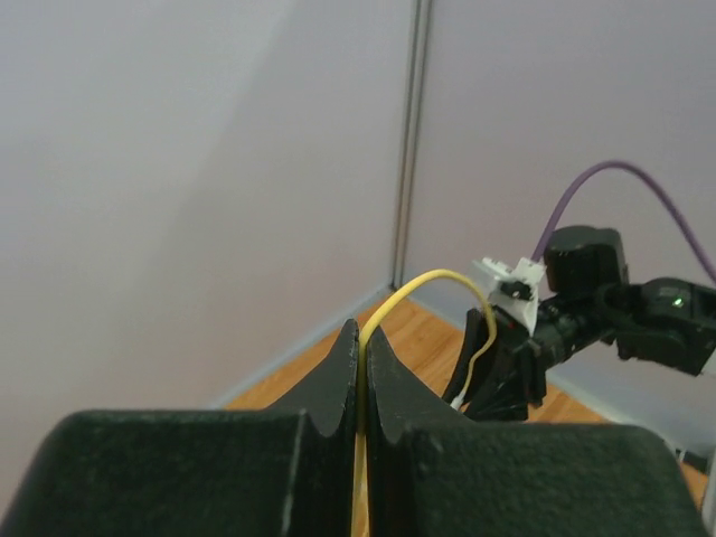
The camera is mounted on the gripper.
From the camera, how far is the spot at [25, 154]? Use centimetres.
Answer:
roughly 43.6 cm
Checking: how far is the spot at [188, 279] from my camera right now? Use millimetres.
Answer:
roughly 651 mm
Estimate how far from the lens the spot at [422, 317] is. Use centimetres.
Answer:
roughly 103.1 cm
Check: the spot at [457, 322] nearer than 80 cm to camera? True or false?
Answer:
false
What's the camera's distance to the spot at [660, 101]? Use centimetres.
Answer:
roughly 62.6 cm
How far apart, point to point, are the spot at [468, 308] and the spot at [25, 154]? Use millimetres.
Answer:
roughly 867 mm
